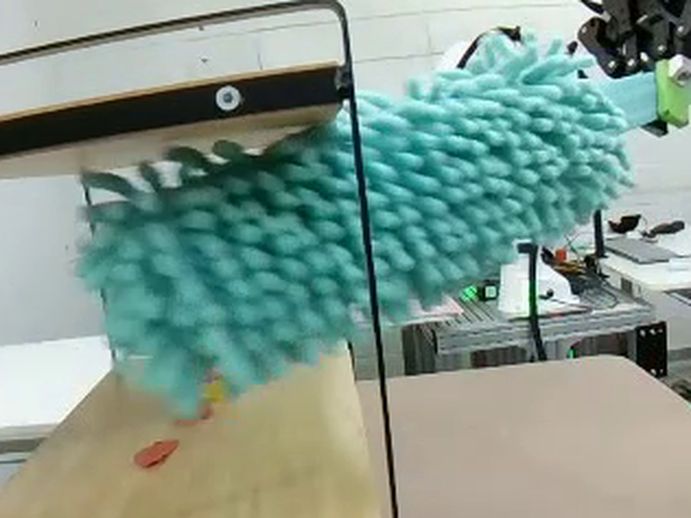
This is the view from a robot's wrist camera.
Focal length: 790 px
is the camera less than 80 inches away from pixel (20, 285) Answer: No.
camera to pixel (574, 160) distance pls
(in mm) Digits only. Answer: 372
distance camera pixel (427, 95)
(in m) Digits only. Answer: 0.363
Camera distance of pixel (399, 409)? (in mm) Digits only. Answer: 946
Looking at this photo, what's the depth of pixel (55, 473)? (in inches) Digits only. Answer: 15.9
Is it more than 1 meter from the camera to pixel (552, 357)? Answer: Yes.
